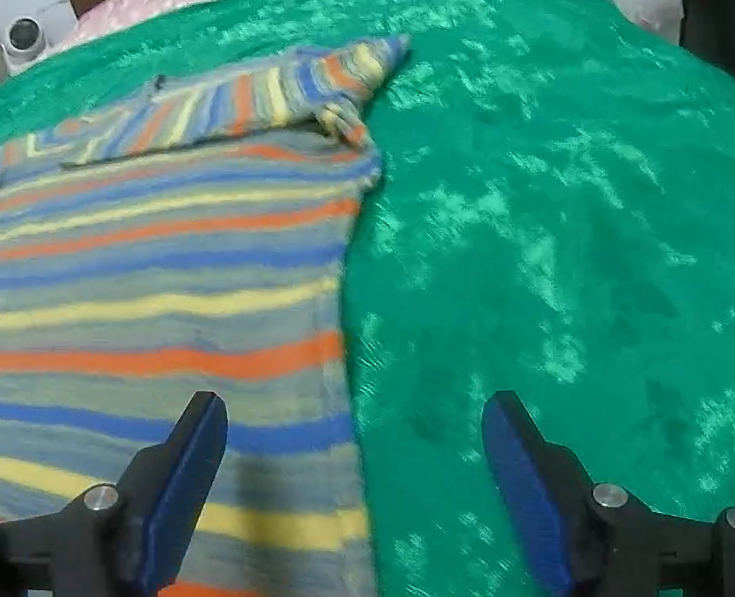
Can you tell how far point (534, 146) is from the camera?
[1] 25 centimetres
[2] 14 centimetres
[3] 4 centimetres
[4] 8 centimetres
[1] 25 centimetres
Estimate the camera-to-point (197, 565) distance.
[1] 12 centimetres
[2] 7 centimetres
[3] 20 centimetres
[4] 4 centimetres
[1] 12 centimetres
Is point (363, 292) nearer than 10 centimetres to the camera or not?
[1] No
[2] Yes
[1] No
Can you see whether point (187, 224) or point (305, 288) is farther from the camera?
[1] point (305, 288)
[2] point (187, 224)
[2] point (187, 224)
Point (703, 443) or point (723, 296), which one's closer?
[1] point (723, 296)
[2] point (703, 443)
[2] point (703, 443)
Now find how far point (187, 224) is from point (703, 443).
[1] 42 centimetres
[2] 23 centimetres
[2] 23 centimetres
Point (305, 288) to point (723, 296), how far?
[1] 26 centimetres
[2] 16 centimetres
[2] 16 centimetres
